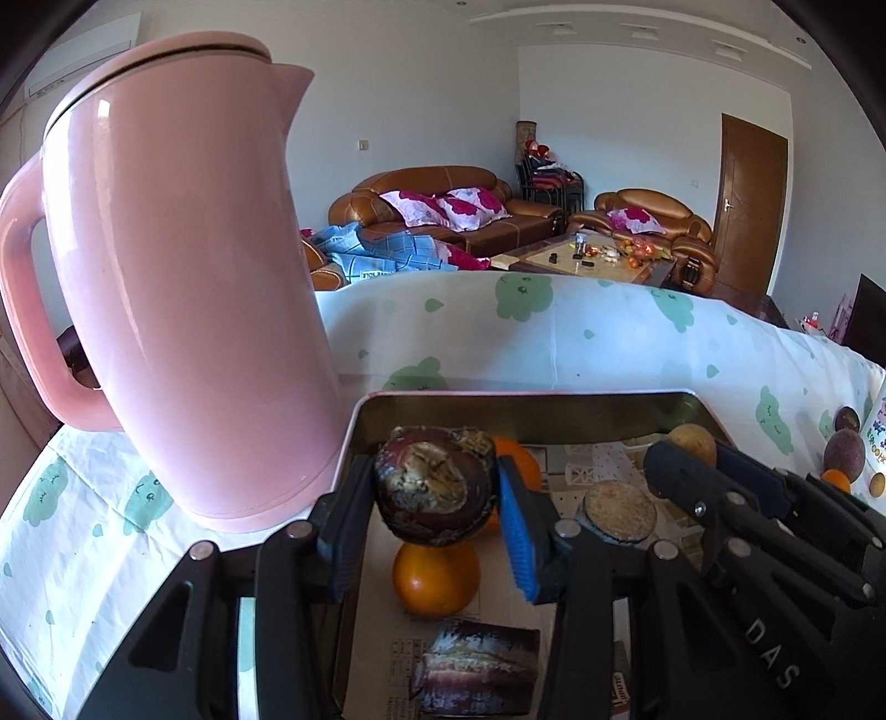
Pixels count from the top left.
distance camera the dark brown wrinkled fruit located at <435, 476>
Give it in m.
0.100 m or so.
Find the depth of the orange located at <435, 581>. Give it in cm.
Depth: 10.7 cm.
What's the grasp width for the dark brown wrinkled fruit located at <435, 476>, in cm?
Best guess: 3.9 cm.
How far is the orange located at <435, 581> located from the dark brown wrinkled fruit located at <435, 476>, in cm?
It comes to 4.4 cm.
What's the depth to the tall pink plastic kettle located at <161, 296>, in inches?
It's roughly 3.6 in from the lens.
